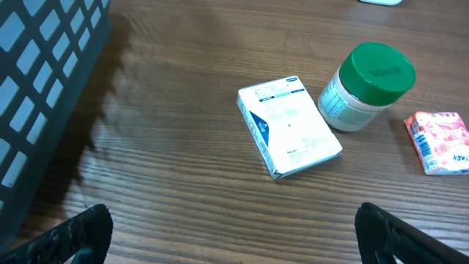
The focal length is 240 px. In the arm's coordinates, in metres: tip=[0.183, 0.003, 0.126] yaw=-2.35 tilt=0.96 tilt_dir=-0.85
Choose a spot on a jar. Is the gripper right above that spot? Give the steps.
Jar: at (375, 76)
Spot straight below the gripper: (217, 241)
Error right in the picture ~ 0.142 m
Error up in the picture ~ 0.141 m
Picture right, in the arm's axes = (cos(yaw), sin(yaw)) = (cos(-2.35), sin(-2.35)) = (-0.703, -0.711)
Picture up, in the arm's axes = (-sin(yaw), cos(yaw)) = (0.711, -0.703)
Move = error right * picture right + error up * picture up = 0.142 * (-0.703, -0.711) + 0.141 * (0.711, -0.703) = (0.000, -0.200) m
Goal = tip + move = (0.183, 0.003) + (0.000, -0.200) = (0.183, -0.197) m
Distance to move = sqrt(0.000**2 + (-0.200)**2) = 0.200 m
Lined up (within 0.02 m)? 0.200 >= 0.02, so no
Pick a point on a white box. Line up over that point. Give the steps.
White box: at (297, 142)
Spot straight below the gripper: (217, 241)
Error right in the picture ~ 0.079 m
Error up in the picture ~ 0.096 m
Picture right, in the arm's axes = (cos(yaw), sin(yaw)) = (cos(-2.35), sin(-2.35)) = (-0.703, -0.711)
Picture up, in the arm's axes = (-sin(yaw), cos(yaw)) = (0.711, -0.703)
Move = error right * picture right + error up * picture up = 0.079 * (-0.703, -0.711) + 0.096 * (0.711, -0.703) = (0.013, -0.124) m
Goal = tip + move = (0.183, 0.003) + (0.013, -0.124) = (0.196, -0.121) m
Distance to move = sqrt(0.013**2 + (-0.124)**2) = 0.125 m
Lined up to begin with (within 0.02 m)? 0.125 >= 0.02, so no
